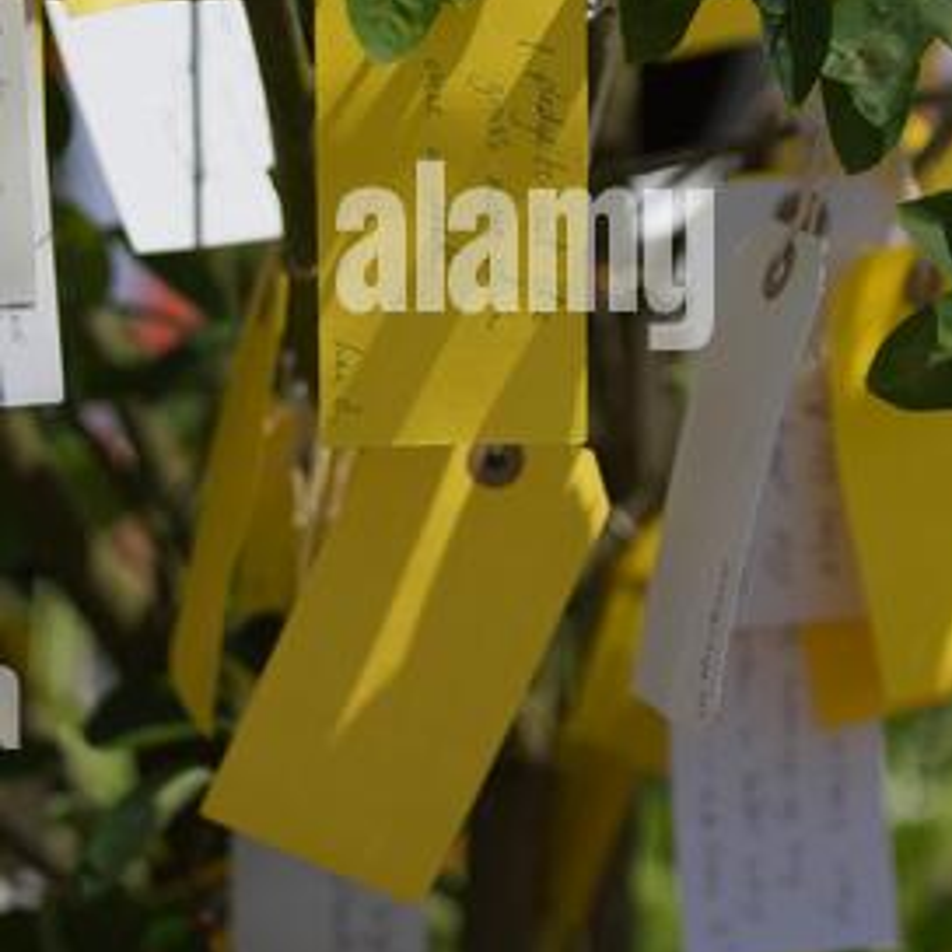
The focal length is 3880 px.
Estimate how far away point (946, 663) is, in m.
1.005
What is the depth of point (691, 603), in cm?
92.2
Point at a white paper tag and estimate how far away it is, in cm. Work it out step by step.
Position in the image: (726, 470)
Edges: (666, 715), (782, 225)
Span in the image = sqrt((782 - 666)^2 + (715 - 225)^2) = 504 px
True span ≈ 11.9 cm
Distance = focal length * true span / span in the image = 3880 * 11.9 / 504 = 91.6 cm
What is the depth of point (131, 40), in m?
0.987
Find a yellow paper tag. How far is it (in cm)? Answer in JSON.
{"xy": [481, 145], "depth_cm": 86.5}
